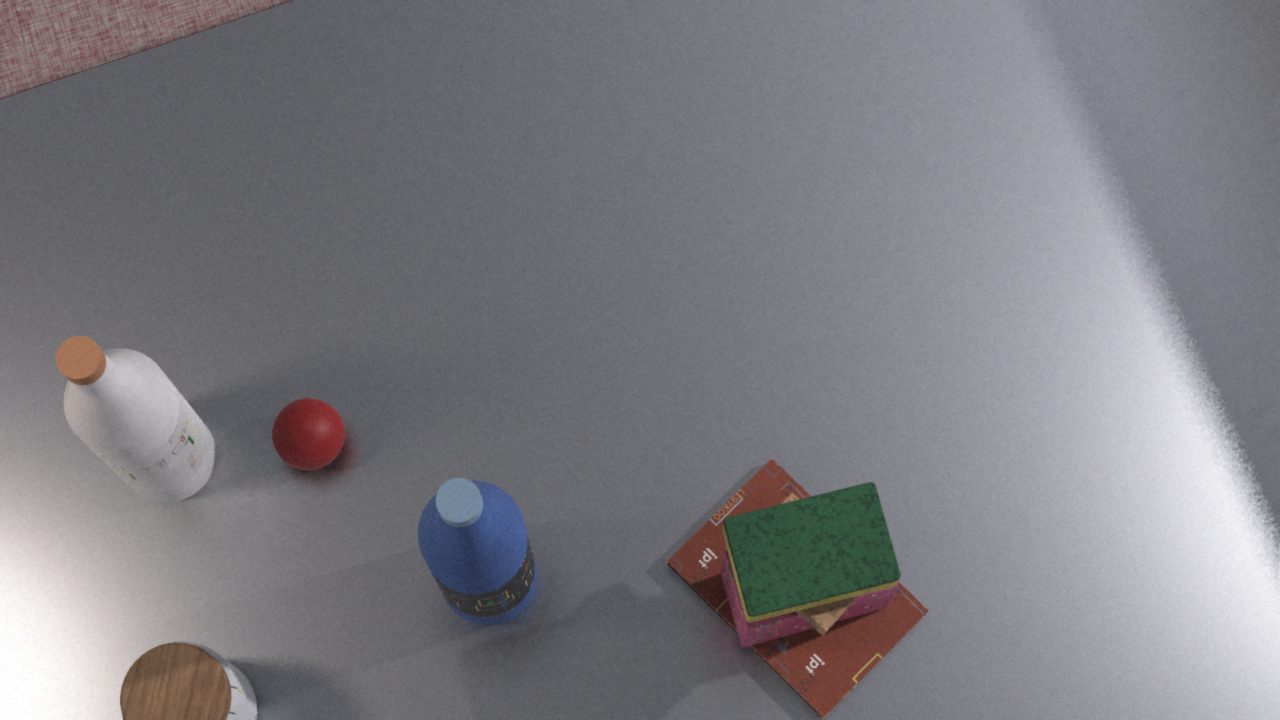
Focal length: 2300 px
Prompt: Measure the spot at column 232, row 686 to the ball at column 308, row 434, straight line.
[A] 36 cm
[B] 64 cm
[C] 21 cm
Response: C

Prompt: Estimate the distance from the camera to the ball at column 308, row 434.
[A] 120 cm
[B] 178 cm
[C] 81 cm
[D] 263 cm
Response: B

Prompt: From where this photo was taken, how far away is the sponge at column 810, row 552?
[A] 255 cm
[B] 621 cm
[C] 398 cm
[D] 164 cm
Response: D

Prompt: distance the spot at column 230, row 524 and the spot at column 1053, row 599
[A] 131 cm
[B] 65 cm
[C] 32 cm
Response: B

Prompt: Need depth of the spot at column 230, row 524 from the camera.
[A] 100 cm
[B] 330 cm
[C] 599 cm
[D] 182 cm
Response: D

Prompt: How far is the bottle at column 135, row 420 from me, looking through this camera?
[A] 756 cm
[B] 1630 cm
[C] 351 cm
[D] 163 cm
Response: D

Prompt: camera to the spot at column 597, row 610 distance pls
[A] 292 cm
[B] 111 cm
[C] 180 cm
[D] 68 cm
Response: C

